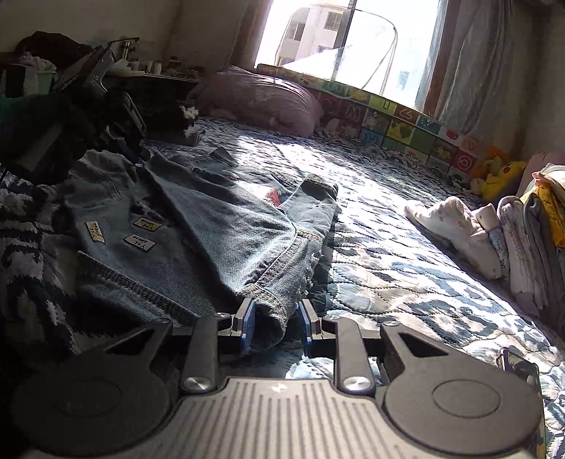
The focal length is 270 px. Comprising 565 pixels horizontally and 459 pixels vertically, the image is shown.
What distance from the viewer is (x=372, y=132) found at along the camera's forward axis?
1.73 metres

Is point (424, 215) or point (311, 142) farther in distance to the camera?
point (311, 142)

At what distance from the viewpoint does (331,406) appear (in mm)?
49

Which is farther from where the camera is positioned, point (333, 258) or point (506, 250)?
point (506, 250)

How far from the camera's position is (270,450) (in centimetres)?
3.7

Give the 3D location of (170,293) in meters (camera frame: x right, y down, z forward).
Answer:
(-0.085, 0.048, 0.190)

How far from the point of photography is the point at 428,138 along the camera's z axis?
1.59m

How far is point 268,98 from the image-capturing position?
1.30 metres

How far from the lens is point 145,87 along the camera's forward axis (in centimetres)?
135.1

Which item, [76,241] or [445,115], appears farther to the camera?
[445,115]

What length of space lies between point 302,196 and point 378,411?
0.42 m

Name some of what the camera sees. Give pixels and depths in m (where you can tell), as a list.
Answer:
- denim jacket [215,228]: 0.261 m
- bright window [339,41]
- wide bed [408,282]: 0.312 m

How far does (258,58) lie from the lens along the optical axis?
178.7 cm

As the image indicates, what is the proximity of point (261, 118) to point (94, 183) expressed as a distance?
1164 millimetres

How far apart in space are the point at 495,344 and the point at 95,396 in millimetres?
366

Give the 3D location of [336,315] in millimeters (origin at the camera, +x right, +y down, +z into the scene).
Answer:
(48, 75, 229)

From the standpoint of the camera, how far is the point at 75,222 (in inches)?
8.28

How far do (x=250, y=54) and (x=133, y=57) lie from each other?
2.981 feet
